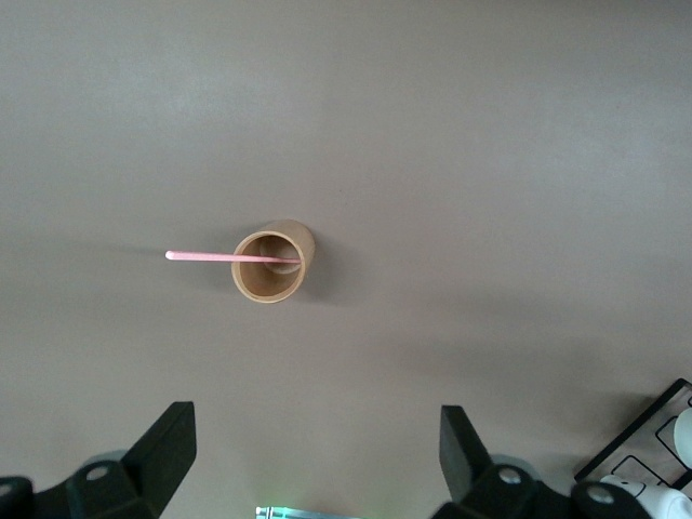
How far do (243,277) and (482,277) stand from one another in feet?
1.072

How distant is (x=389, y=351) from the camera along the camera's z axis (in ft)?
2.007

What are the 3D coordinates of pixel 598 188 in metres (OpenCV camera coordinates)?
(0.337, -0.098, 0.559)

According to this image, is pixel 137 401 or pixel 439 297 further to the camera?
pixel 137 401

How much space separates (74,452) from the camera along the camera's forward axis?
2.140 feet

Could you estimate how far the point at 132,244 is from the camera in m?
0.581

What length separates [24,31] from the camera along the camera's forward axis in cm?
52.4

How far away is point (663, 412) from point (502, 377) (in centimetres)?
25.0

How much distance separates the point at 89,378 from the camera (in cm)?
62.5

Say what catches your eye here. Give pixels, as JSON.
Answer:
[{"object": "brown cup", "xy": [271, 262]}]

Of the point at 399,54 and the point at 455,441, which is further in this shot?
the point at 399,54

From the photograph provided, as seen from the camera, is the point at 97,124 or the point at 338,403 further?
the point at 338,403

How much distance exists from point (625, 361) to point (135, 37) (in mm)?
809

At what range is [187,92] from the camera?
538 mm

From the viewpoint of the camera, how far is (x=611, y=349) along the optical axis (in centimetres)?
60.8

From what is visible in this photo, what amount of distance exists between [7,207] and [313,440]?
54.9 centimetres

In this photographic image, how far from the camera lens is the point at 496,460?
0.647m

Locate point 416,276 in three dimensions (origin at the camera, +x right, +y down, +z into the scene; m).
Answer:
(0.095, 0.021, 0.587)
